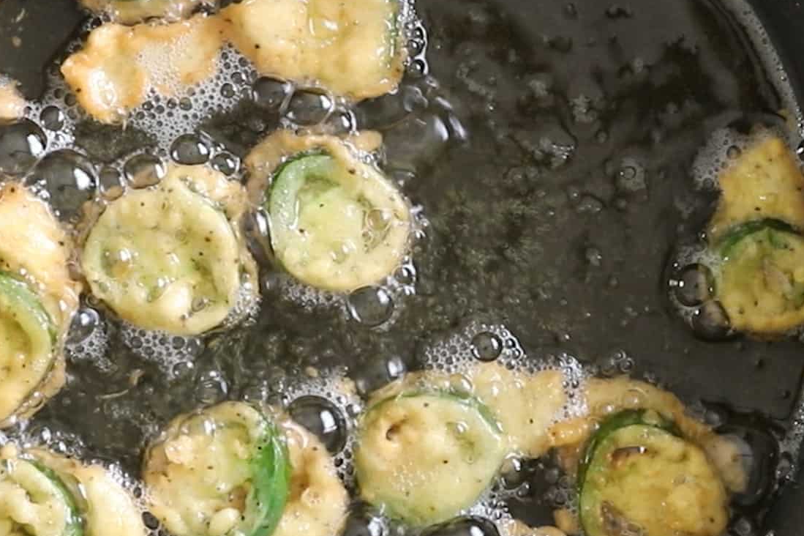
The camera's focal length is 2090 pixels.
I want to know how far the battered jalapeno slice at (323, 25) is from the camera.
Somewhere near 45 centimeters.
